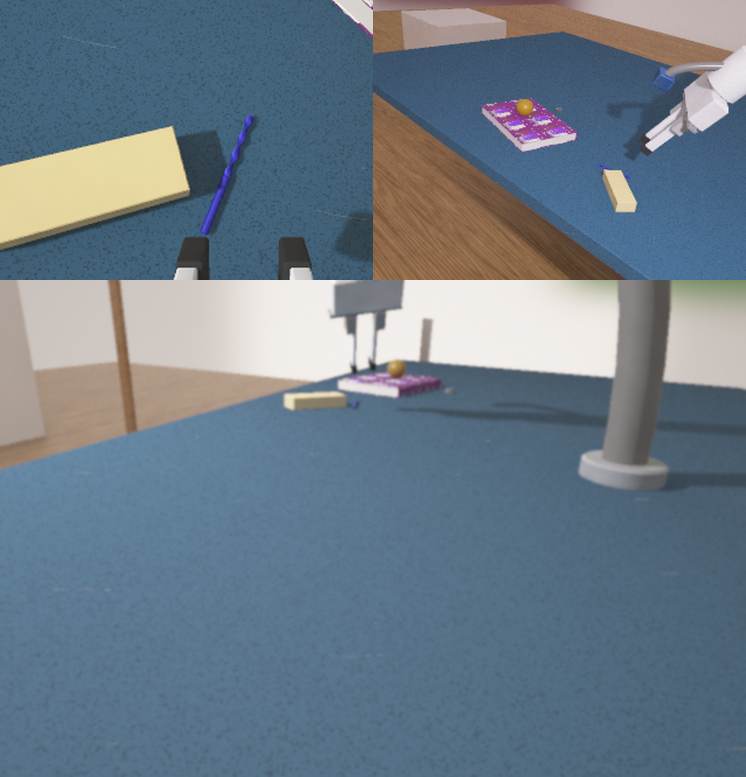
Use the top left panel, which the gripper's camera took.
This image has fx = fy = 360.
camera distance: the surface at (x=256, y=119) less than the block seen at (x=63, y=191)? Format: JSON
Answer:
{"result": false}
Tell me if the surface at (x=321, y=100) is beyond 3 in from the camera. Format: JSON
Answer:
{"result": true}
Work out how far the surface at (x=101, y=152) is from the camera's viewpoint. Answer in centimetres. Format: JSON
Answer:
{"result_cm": 18.2}
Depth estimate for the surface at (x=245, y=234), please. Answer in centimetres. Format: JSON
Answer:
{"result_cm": 19.1}
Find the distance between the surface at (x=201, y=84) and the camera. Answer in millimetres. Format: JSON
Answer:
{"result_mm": 216}
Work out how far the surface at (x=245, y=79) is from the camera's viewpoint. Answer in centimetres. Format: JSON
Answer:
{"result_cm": 21.7}
